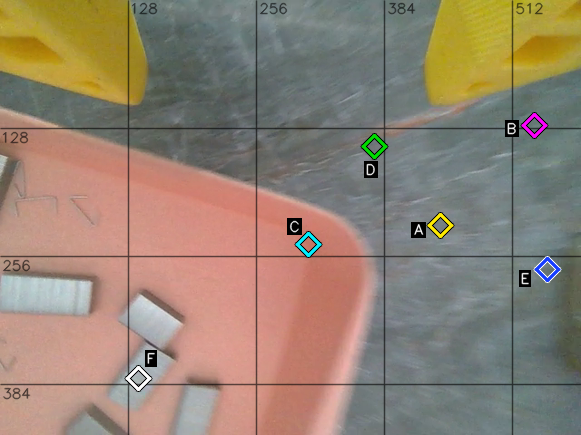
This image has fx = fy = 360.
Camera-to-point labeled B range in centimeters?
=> 16.4 cm.
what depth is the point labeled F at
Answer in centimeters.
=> 12.4 cm.
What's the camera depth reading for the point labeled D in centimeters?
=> 14.7 cm.
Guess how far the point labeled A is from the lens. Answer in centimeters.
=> 15.6 cm.
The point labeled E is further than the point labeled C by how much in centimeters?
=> 3.3 cm.
